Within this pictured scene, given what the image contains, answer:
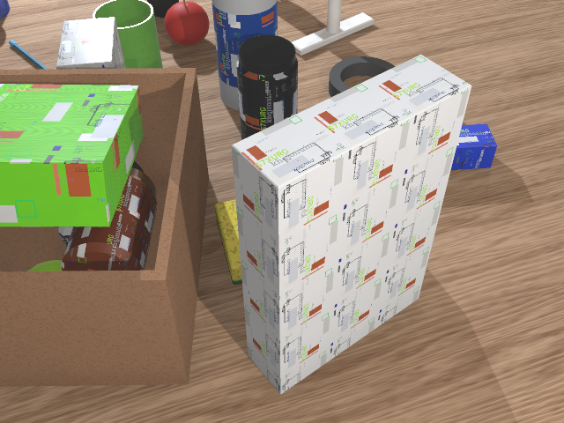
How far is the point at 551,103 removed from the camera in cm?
96.0

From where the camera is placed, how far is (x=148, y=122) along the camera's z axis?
2.538ft

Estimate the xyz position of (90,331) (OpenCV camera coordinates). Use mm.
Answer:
(-170, 107, 577)

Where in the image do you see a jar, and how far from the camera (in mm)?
(266, 83), 794 mm

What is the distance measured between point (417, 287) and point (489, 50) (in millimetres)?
537

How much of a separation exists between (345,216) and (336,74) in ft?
1.671

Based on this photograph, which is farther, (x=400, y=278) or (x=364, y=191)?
(x=400, y=278)

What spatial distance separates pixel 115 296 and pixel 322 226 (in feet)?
0.606

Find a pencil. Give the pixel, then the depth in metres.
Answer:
(27, 55), 1.041 metres

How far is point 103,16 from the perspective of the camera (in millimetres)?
952

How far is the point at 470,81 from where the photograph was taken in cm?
100.0

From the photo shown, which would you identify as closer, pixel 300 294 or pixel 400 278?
pixel 300 294

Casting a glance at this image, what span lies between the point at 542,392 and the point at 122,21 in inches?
29.95

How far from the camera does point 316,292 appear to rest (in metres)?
0.556

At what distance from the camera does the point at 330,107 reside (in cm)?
49.1

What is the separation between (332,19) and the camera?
105.6cm

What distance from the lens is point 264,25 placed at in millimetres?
859

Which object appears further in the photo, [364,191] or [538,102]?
[538,102]

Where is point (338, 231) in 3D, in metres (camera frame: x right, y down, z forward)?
(0.045, 0.016, 0.517)
